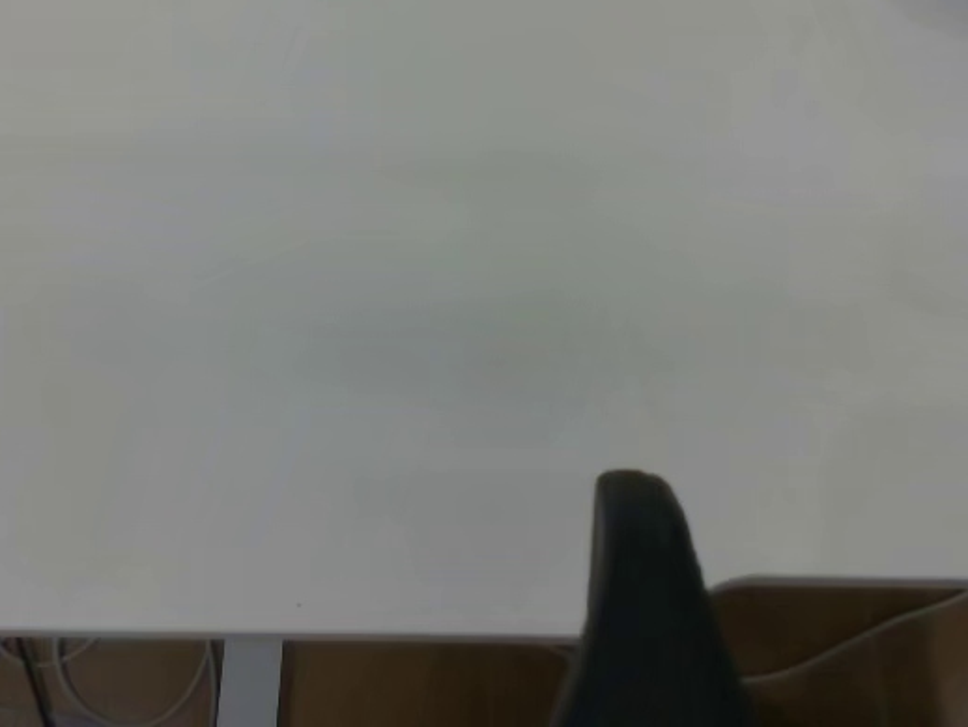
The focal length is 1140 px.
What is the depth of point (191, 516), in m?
0.467
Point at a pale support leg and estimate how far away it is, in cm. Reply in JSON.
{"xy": [249, 698], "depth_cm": 122.4}
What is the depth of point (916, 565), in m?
0.456
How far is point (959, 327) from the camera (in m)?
0.499
